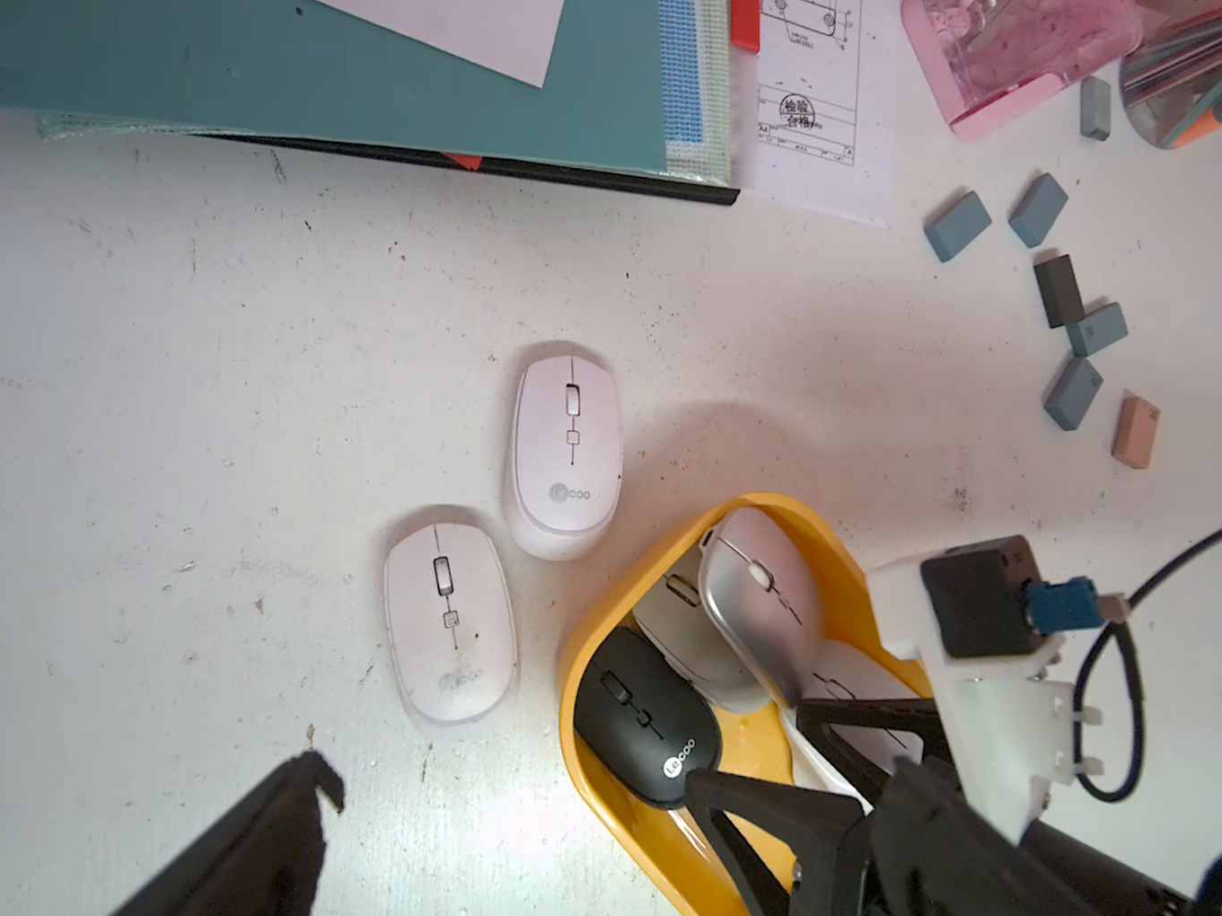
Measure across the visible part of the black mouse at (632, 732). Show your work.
Physical span ≈ 5.7 cm
Edge pixels: (602, 763), (685, 680)
Span in pixels = sqrt((685 - 602)^2 + (763 - 680)^2) = 117 px
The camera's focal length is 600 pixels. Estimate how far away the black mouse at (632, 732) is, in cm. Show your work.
Distance = focal length * physical span / span in pixels = 600 * 5.7 / 117 = 29.2 cm
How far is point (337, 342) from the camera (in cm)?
30.0
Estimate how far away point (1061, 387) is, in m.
0.426
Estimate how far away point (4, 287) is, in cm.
26.4
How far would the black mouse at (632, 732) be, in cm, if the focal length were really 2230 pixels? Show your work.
Distance = focal length * physical span / span in pixels = 2230 * 5.7 / 117 = 108.6 cm
